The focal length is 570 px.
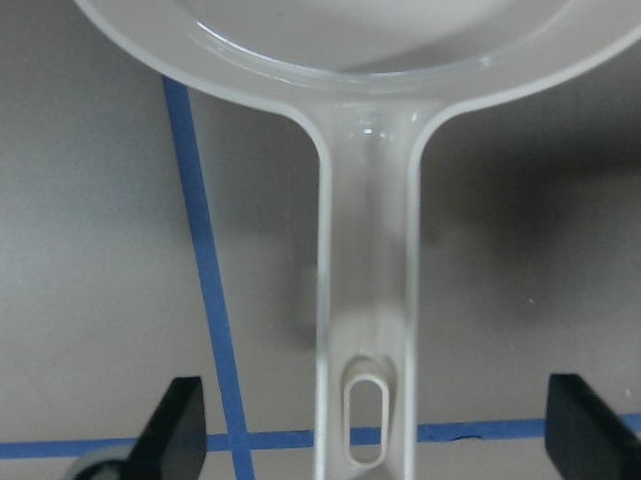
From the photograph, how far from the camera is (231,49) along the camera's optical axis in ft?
0.74

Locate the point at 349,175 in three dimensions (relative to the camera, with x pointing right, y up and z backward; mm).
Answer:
(9, 20, -175)

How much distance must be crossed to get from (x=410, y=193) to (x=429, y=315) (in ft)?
0.32

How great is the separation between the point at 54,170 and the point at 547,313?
0.22 m

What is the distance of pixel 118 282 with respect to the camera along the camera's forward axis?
26.2 centimetres

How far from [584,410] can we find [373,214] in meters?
0.08

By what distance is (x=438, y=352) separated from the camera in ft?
0.84

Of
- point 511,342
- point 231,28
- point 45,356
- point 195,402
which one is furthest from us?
point 45,356

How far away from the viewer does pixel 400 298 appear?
6.77 inches

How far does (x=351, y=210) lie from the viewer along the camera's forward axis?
175 mm

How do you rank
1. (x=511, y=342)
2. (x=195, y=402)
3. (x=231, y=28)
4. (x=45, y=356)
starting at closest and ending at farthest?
1. (x=195, y=402)
2. (x=231, y=28)
3. (x=511, y=342)
4. (x=45, y=356)

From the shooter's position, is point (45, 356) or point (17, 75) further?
point (45, 356)

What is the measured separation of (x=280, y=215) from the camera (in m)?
0.25

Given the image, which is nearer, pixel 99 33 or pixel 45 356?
pixel 99 33

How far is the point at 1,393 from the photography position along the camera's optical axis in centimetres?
28.3

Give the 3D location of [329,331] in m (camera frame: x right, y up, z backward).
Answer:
(0.003, -0.028, -0.175)

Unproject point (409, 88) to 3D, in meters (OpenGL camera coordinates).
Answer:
(0.034, 0.057, -0.216)

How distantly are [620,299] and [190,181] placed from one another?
19.2 centimetres

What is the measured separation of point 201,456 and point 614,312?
189mm

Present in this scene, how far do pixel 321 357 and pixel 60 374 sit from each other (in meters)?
0.17

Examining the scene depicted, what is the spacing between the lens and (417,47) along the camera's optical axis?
8.67 inches

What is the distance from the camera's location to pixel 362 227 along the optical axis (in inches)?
6.90
